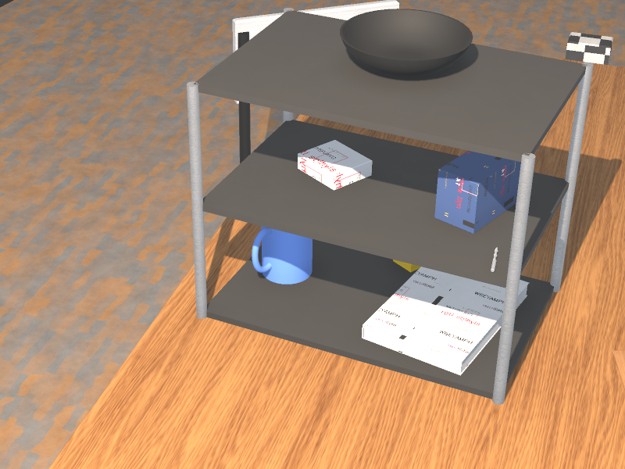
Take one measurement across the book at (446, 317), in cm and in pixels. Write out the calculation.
Real size ≈ 16.2 cm
Endpoints: (391, 297), (493, 335)
Size in pixels = √((493 - 391)² + (335 - 297)²) = 109 px
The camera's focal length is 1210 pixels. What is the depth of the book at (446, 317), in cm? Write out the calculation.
Depth = focal length · real size / size in pixels = 1210 · 16.2 / 109 = 179.8 cm
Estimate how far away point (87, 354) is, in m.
3.133
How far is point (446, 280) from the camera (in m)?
1.862
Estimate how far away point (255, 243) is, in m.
1.833
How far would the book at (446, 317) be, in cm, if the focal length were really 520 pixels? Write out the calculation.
Depth = focal length · real size / size in pixels = 520 · 16.2 / 109 = 77.3 cm
